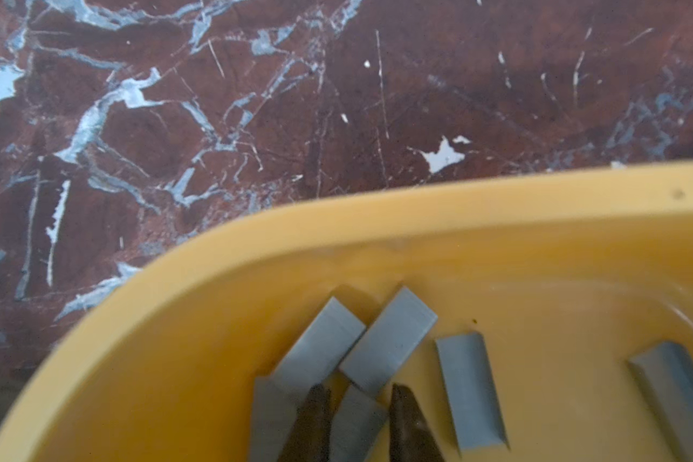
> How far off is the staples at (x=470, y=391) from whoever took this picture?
9.8 centimetres
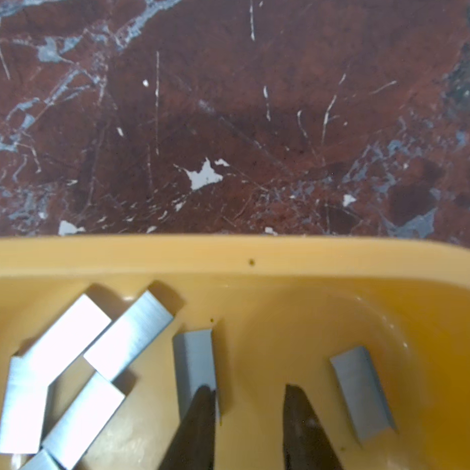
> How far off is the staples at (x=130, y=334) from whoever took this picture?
10.9 centimetres
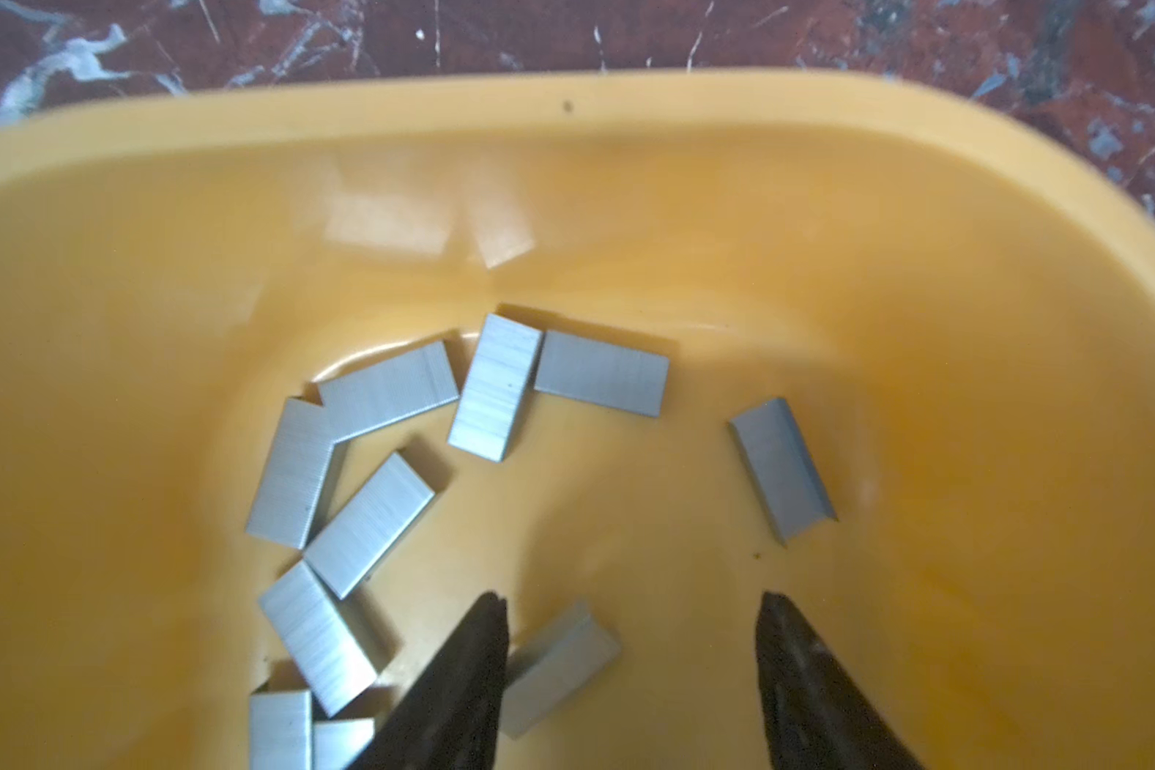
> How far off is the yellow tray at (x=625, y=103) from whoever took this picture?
5.1 centimetres
